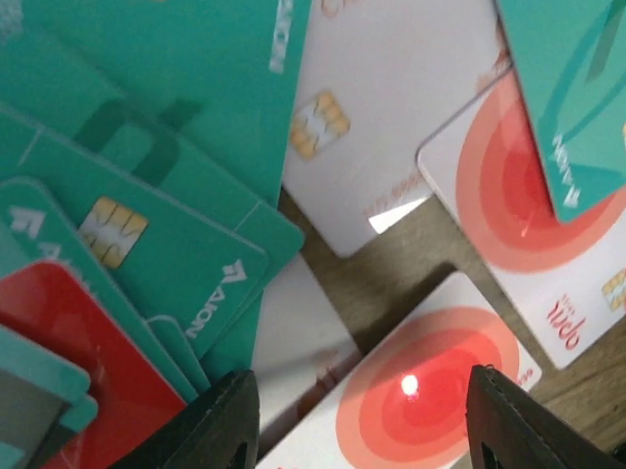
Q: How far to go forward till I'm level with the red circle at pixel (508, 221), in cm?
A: 2 cm
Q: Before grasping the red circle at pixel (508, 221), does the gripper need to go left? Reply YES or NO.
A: NO
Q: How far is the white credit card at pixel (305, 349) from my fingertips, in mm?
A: 16 mm
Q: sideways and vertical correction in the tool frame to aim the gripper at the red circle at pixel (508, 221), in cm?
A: 3 cm to the right and 3 cm up
